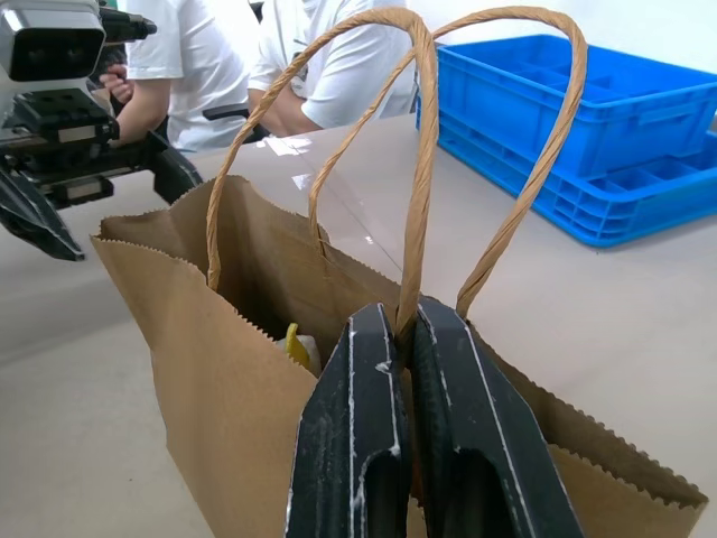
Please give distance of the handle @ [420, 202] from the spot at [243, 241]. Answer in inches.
about 6.2 inches
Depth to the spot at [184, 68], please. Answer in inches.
about 42.2 inches
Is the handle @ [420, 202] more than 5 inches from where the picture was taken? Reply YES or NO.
NO
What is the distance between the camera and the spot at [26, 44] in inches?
about 8.4 inches
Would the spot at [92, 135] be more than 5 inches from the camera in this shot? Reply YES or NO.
YES
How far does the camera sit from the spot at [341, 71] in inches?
about 33.0 inches
